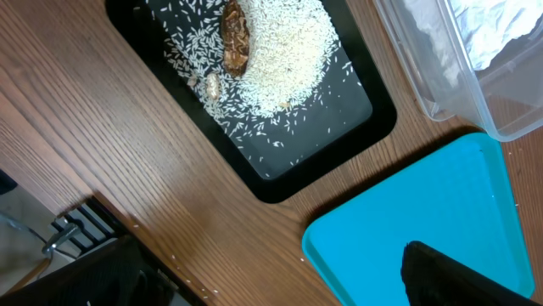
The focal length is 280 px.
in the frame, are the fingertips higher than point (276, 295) Yes.
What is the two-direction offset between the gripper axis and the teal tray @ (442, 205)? Right: 25.5 cm, down: 17.8 cm.
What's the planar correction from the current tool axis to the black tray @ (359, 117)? Right: 10.7 cm, down: 3.7 cm.
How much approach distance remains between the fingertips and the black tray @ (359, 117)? 25.3 cm.
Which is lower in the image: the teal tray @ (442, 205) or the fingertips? The fingertips.
